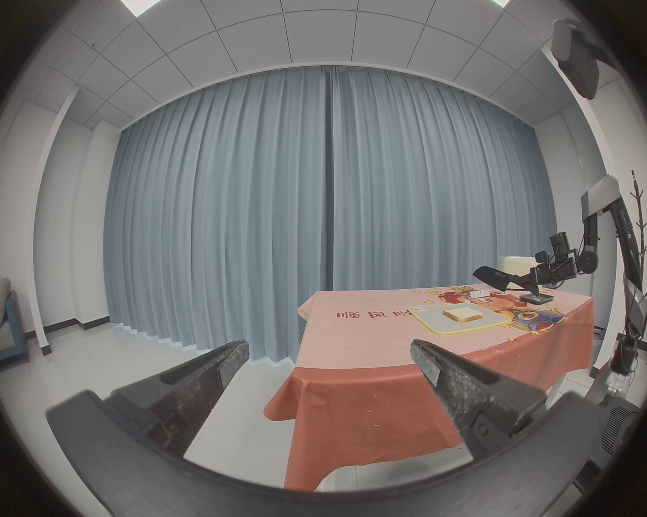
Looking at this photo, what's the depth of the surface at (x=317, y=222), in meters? 1.239 meters.
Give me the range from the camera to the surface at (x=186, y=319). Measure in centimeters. 130.7 centimeters.
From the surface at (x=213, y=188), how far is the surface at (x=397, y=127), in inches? 64.7 inches.
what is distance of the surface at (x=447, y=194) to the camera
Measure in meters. 1.243 meters.
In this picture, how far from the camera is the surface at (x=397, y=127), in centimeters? 122.6 centimeters.
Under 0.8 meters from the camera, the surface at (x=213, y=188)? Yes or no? No.
